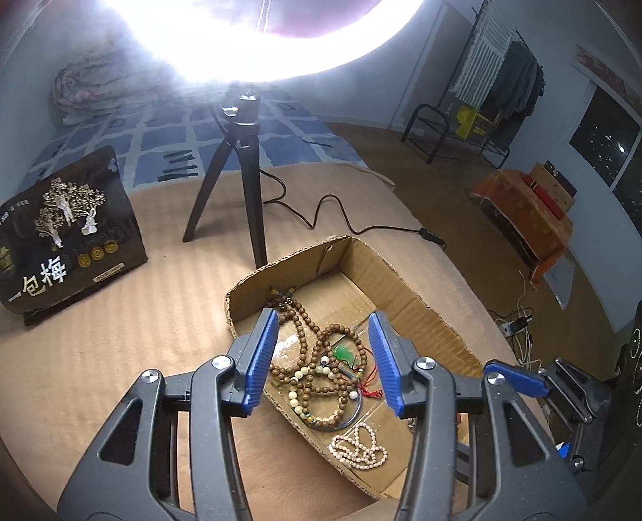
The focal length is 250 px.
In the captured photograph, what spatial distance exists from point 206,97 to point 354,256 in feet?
2.721

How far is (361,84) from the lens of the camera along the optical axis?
4.852 ft

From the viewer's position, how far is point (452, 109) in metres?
1.589

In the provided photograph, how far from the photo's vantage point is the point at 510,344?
69.3 cm

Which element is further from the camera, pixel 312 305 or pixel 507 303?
pixel 507 303

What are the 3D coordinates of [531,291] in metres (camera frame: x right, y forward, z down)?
(1.165, 0.990, 0.213)

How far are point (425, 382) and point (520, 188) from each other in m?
1.650

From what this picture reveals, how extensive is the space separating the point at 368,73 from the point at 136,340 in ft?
6.291

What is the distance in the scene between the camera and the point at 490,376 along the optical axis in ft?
0.204

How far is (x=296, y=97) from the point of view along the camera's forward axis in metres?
1.396

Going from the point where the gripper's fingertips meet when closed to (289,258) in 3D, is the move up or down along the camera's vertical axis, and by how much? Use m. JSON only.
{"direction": "up", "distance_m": 0.029}

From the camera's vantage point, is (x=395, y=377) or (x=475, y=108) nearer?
(x=395, y=377)

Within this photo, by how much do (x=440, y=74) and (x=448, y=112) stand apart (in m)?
0.405

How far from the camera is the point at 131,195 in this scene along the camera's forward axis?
31.3 cm

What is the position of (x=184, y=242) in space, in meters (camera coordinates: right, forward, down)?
(-0.182, 0.293, -0.014)

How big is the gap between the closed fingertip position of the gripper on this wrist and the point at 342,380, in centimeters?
12.7

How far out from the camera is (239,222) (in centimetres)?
34.2

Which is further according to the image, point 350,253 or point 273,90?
point 273,90

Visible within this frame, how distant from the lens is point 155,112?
21.74 inches

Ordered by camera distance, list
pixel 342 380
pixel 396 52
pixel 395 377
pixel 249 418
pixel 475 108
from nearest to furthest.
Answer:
pixel 395 377
pixel 249 418
pixel 342 380
pixel 396 52
pixel 475 108

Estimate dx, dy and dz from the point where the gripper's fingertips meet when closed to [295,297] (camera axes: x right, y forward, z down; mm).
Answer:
(-30, 149, 16)

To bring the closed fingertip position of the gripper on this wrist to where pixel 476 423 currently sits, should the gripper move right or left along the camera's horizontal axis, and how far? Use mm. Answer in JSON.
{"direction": "right", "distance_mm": 51}

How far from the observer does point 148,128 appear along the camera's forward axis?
48.6 centimetres

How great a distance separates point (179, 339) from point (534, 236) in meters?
1.657

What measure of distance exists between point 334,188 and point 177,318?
1.130 ft

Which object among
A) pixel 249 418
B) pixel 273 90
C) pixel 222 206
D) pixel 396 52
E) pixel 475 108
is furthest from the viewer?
pixel 475 108

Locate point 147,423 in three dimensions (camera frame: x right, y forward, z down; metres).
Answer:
(-0.046, 0.041, 0.046)
